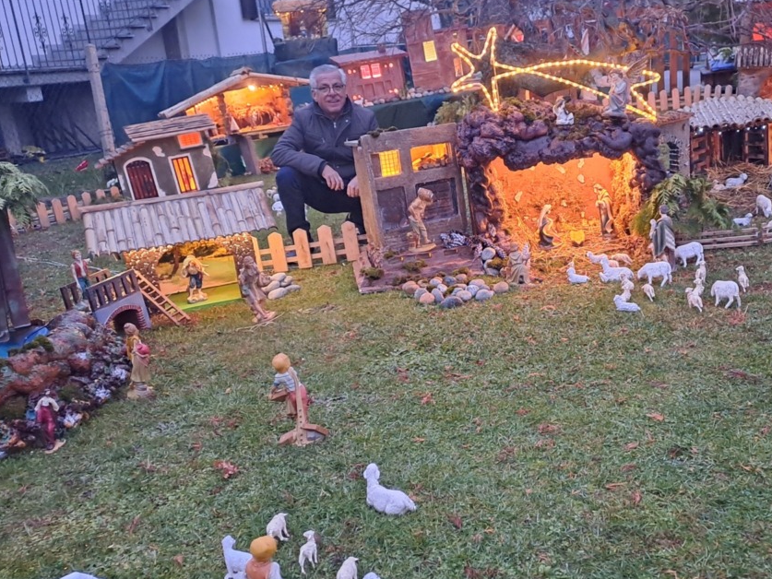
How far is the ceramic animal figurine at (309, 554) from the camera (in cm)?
185.2
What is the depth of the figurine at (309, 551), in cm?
185.2
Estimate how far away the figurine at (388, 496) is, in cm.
223.1
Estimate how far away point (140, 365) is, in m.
2.906
